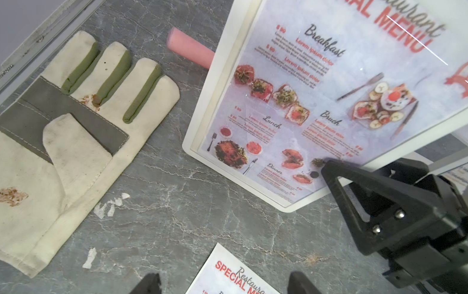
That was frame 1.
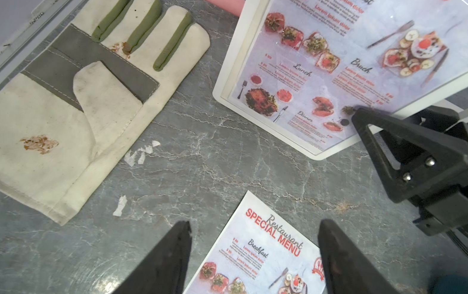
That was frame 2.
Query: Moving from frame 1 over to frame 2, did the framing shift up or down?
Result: Down.
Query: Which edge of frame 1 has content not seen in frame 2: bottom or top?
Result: Top.
